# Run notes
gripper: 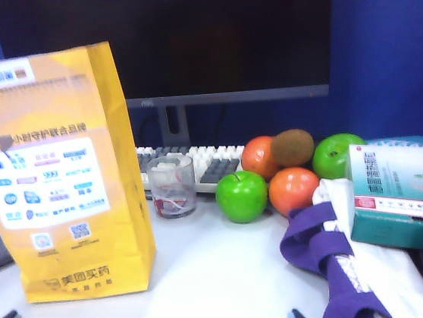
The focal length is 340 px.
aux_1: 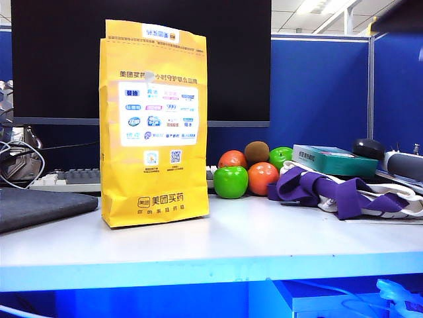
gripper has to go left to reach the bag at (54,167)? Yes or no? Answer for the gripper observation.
Yes

